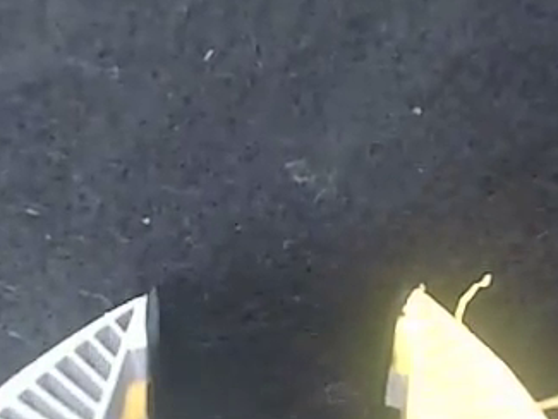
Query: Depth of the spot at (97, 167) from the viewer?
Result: roughly 4.5 in
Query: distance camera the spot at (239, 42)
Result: roughly 4.4 in
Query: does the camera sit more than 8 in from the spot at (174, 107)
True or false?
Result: false
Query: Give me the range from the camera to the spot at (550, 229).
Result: roughly 4.8 in
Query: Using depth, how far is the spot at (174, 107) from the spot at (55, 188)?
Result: roughly 0.8 in
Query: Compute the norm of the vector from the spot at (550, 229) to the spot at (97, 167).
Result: roughly 2.7 in
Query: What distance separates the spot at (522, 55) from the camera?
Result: roughly 4.6 in
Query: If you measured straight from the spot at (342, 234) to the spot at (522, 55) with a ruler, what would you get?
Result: roughly 1.4 in
